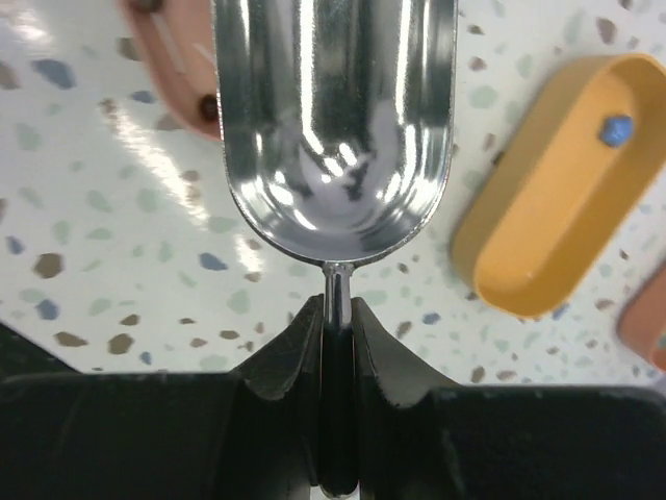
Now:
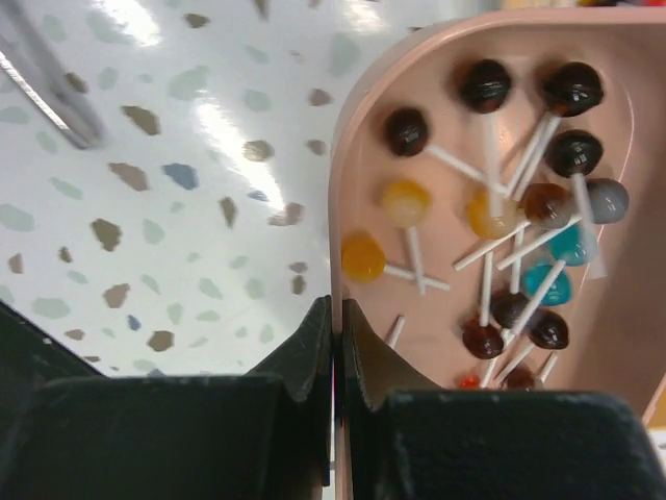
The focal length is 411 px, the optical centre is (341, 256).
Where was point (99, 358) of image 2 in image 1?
out of view
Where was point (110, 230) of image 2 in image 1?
out of view
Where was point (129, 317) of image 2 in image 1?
[9, 238]
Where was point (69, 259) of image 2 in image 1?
out of view
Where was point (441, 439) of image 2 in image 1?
on the gripper
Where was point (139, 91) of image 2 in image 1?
out of view
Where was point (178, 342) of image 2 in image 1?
[69, 265]
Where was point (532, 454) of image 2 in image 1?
on the gripper
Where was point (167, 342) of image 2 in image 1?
[56, 266]
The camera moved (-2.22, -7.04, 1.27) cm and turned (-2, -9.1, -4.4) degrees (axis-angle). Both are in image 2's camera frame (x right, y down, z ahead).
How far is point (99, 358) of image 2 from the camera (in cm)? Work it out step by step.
In image 1: out of view, so can't triangulate
Depth by eye ≈ 26.5 cm
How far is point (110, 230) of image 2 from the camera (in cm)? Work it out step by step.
In image 1: out of view, so can't triangulate
Depth by eye ≈ 22.6 cm
